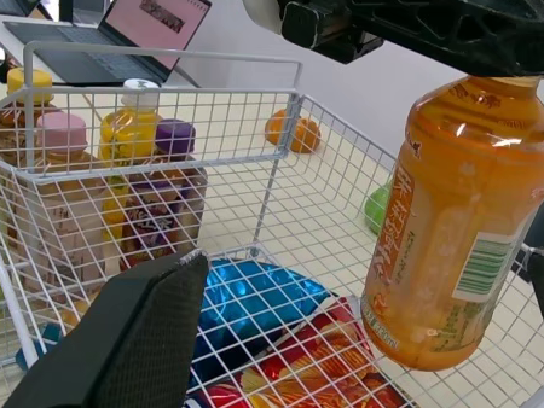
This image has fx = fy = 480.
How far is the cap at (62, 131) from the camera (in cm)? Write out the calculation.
True span ~ 2.4 cm
Edges: (62, 112), (62, 151)
Span in pixels = 151 - 112 = 39 px
Distance = focal length * true span / span in pixels = 480 * 2.4 / 39 = 29.5 cm
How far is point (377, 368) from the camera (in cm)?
32.0
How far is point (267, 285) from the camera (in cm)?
35.5
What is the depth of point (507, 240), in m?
0.174
